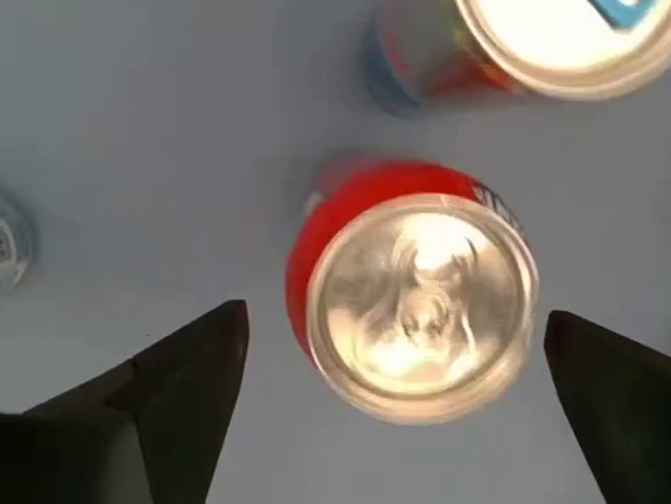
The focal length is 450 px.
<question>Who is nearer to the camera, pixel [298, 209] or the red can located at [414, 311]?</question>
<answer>The red can located at [414, 311]</answer>
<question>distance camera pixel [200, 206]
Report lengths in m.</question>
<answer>Approx. 0.208 metres</answer>
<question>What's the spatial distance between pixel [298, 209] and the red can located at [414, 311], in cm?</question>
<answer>Approx. 11.9 centimetres</answer>
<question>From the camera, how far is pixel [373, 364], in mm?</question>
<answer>Approx. 101 millimetres</answer>
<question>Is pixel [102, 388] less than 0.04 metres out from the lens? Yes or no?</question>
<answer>No</answer>
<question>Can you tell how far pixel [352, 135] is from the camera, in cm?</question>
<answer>Approx. 20.5 centimetres</answer>
